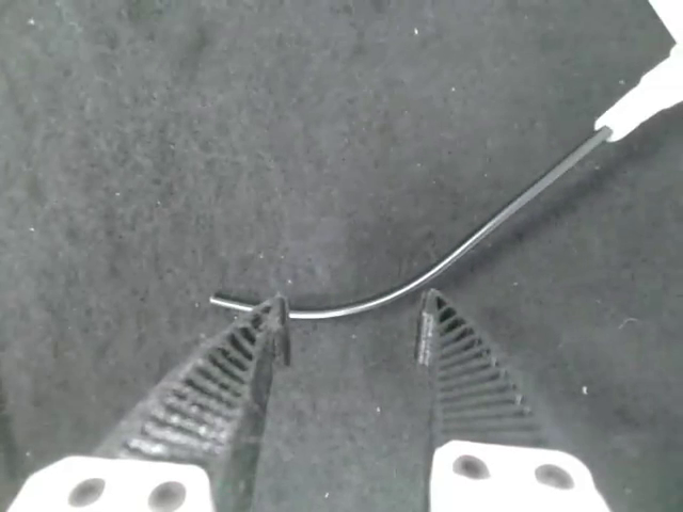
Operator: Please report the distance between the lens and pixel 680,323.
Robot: 14.1 centimeters
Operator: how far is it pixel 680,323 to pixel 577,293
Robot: 3.0 centimeters
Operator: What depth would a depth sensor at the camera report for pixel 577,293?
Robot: 14.4 centimeters
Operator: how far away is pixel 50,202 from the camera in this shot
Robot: 16.2 centimeters
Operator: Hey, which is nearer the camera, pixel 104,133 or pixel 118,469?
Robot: pixel 118,469
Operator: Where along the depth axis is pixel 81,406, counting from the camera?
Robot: 16.3 centimeters
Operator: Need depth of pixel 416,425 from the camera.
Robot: 15.0 centimeters
